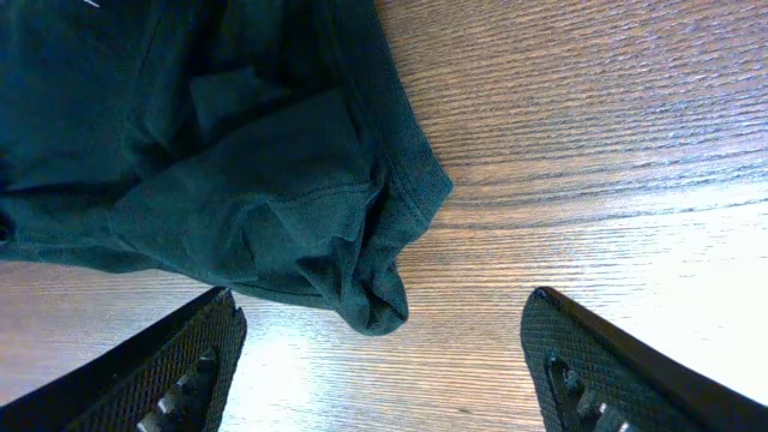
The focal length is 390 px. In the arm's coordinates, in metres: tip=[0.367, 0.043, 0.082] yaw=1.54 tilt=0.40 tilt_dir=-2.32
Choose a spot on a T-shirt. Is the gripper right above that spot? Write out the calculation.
T-shirt: at (217, 160)
Going straight down, the gripper lands at: (442, 257)
Gap right in the image ≈ -0.109 m
Gap up in the image ≈ 0.045 m
Image right, in the arm's axes = (cos(yaw), sin(yaw)) = (cos(1.54), sin(1.54)) = (0.031, 1.000)
Image up, in the arm's axes = (-sin(yaw), cos(yaw)) = (-1.000, 0.031)
Move = gap right × image right + gap up × image up = -0.109 × (0.031, 1.000) + 0.045 × (-1.000, 0.031) = (-0.048, -0.108) m
Target = tip + move = (0.367, 0.043) + (-0.048, -0.108) = (0.319, -0.065) m
Distance to move = √((-0.048)² + (-0.108)²) = 0.118 m
Lined up (within 0.02 m)? 0.118 ≥ 0.02, so no
